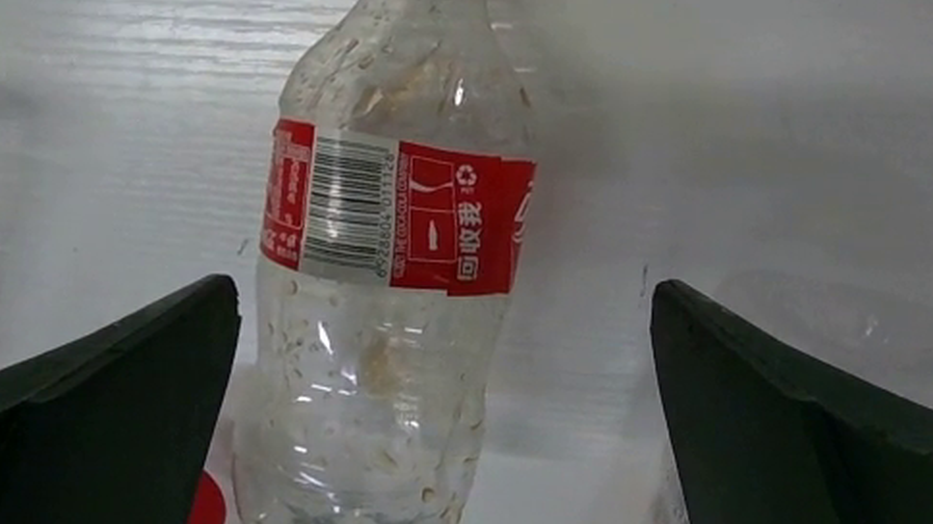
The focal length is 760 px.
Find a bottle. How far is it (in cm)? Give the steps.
Position in the image: (403, 166)
Edge pixels: (266, 197), (522, 231)
Apparent size = √((522 - 266)² + (231 - 197)²) = 258 px
True size ≈ 5.7 cm
Depth = focal length × true size / apparent size = 760 × 5.7 / 258 = 16.8 cm
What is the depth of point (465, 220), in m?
0.162
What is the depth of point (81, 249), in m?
0.231
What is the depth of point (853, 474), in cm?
7.1
